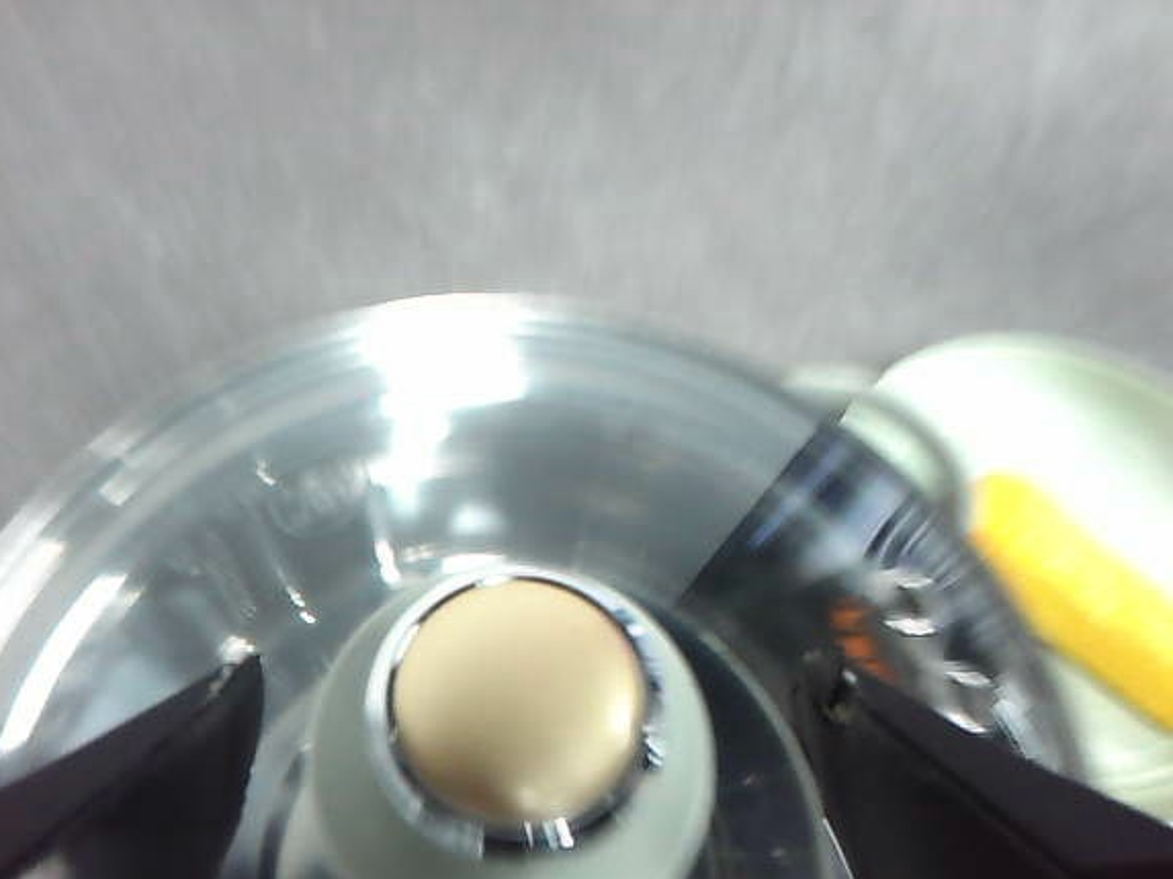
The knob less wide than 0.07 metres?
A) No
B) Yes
B
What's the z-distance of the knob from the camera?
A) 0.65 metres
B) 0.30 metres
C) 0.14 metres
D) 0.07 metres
C
